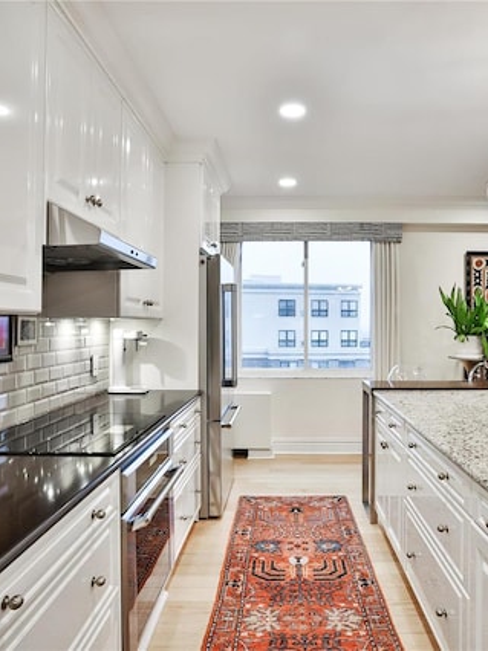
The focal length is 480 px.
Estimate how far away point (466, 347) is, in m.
4.773
